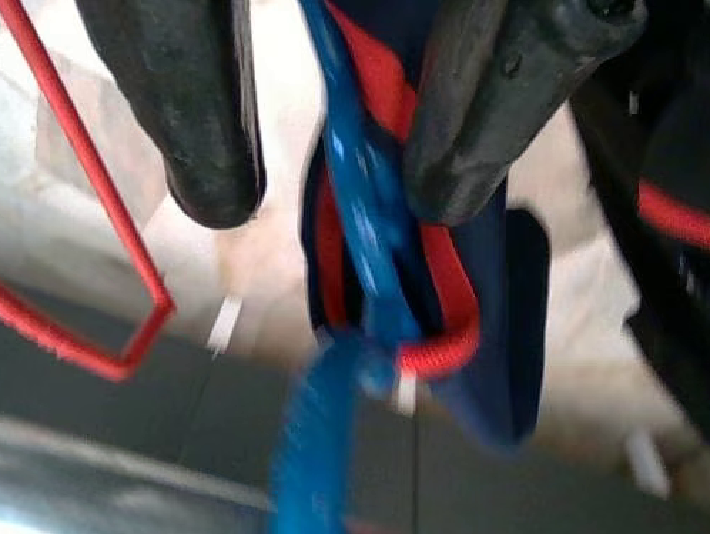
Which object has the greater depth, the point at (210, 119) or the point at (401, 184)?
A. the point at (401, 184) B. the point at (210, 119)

A

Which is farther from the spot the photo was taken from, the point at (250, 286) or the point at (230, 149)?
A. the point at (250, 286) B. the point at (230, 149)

A

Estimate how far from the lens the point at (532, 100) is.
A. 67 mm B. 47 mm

A

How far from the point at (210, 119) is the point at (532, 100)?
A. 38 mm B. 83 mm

A

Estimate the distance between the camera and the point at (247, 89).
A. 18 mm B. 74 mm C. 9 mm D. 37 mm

B

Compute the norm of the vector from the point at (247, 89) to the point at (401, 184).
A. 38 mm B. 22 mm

A

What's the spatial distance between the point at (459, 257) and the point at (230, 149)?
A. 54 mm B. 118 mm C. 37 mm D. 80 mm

A

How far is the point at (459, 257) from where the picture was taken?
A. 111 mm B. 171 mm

A

